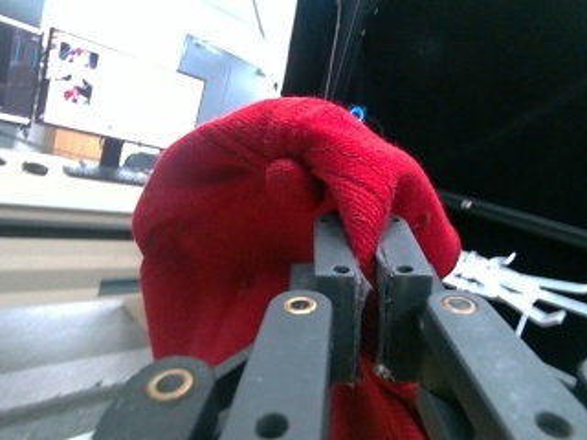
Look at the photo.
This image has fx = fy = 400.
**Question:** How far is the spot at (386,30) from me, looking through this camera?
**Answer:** 4.7 feet.

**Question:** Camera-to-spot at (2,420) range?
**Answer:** 4.2 feet.

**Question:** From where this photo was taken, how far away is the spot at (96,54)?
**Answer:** 5.3 feet.

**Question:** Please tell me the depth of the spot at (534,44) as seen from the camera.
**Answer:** 3.5 feet.

